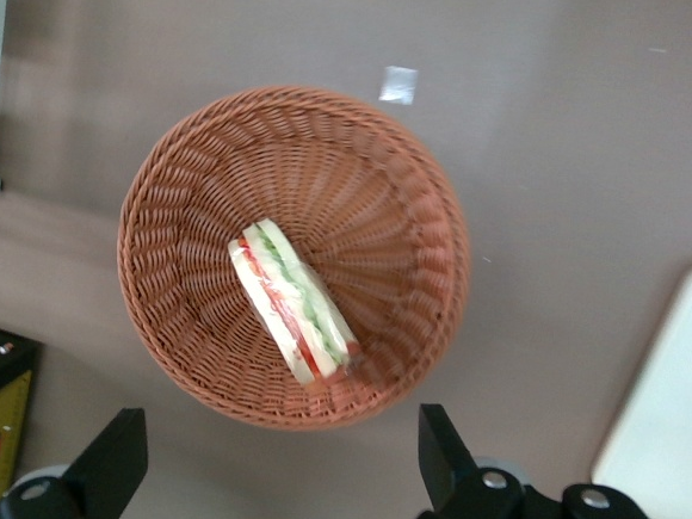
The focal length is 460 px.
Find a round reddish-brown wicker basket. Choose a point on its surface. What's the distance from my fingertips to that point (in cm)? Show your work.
Where the fingertips would meet: at (279, 391), depth ≈ 16.3 cm
Round reddish-brown wicker basket: at (178, 199), depth ≈ 41.4 cm
Forward = object depth - fingertip depth = 41.4 - 16.3 = 25.1 cm
Right of the fingertips ≈ -10.9 cm
Down from the fingertips ≈ -9.1 cm
Distance = √(forward² + right² + down²) = √(25.1² + (-10.9)² + (-9.1)²) = 28.8 cm
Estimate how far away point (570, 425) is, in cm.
45.0
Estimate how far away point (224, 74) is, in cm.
41.3
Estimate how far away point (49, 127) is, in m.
0.433
